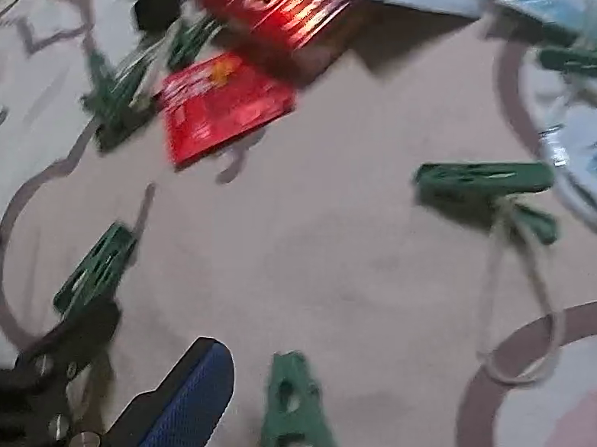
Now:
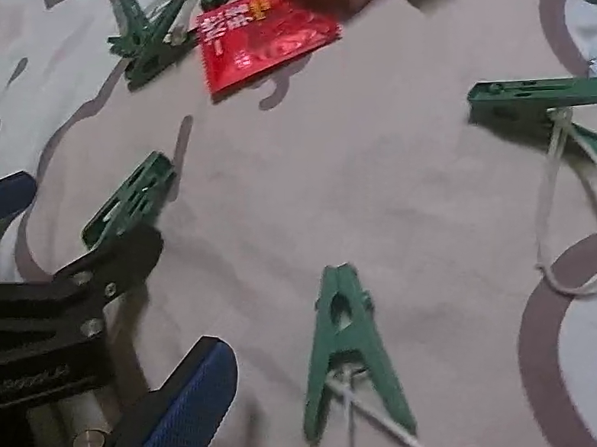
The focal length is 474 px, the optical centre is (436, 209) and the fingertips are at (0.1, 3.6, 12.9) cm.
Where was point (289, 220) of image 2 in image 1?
[243, 298]
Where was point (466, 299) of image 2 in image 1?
[408, 384]
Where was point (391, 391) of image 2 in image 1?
out of view
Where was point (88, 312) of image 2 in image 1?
[50, 401]
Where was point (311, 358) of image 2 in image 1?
[261, 436]
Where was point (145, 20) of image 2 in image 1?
[114, 81]
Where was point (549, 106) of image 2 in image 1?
[489, 193]
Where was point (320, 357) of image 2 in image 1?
[269, 437]
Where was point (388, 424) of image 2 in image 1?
out of view
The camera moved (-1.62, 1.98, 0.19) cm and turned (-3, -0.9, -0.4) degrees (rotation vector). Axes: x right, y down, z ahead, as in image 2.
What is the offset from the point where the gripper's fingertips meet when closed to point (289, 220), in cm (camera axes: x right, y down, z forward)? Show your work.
In image 1: (243, 298)
Lens distortion: too large to triangulate
Estimated depth ≈ 15.6 cm
Right of the camera ≈ -5.0 cm
Down from the camera ≈ 0.4 cm
Offset = (right, down, depth) − fingertips = (-5.0, 0.4, 15.6) − (0.1, 3.6, 12.9) = (-5.1, -3.2, 2.7) cm
Between the fingers? no
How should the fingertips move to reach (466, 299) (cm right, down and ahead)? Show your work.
In image 1: (408, 384)
Lens distortion: too large to triangulate
Estimated depth ≈ 13.9 cm
Right of the camera = (x − centre x) × depth / focal length = (466 − 436) × 13.9 / 474 = 0.9 cm
Down from the camera = (y − centre y) × depth / focal length = (299 − 209) × 13.9 / 474 = 2.6 cm
Offset = (right, down, depth) − fingertips = (0.9, 2.6, 13.9) − (0.1, 3.6, 12.9) = (0.8, -1.0, 1.0) cm
Between the fingers? maybe
